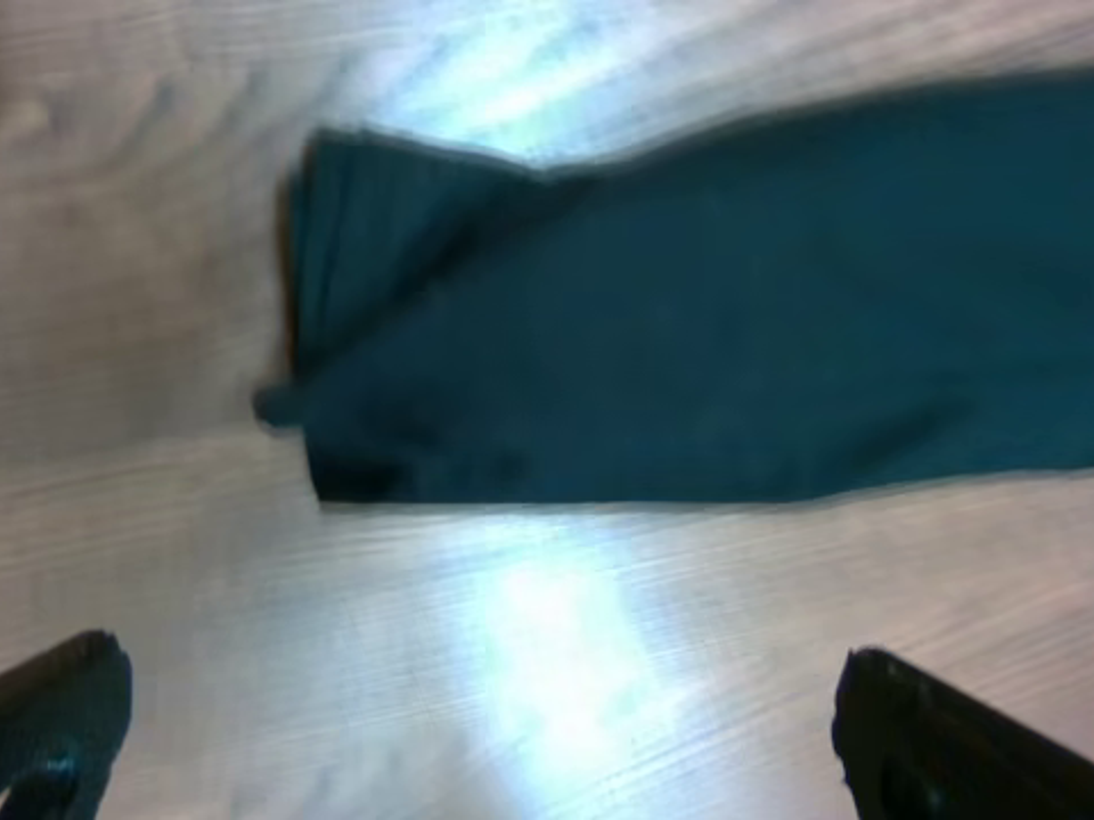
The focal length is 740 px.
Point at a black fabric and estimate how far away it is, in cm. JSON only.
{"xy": [874, 294], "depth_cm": 28.8}
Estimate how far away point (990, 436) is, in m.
0.32
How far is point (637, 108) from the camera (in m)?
0.27
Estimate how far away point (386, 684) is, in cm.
31.6
